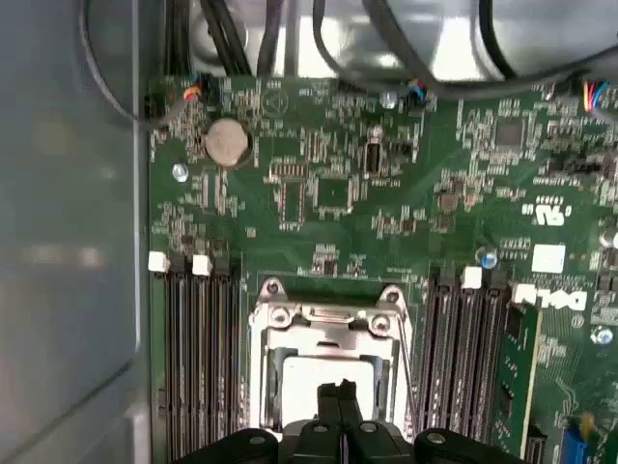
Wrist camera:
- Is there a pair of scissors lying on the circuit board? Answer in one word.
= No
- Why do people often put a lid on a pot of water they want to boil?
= The lid keeps heat in, so the water boils faster.
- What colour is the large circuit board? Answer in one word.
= Green
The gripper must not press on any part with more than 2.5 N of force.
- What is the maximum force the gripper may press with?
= 2.5 N
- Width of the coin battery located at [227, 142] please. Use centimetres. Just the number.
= 1.9
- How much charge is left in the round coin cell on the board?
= I can't tell how much charge it has left from a photo.
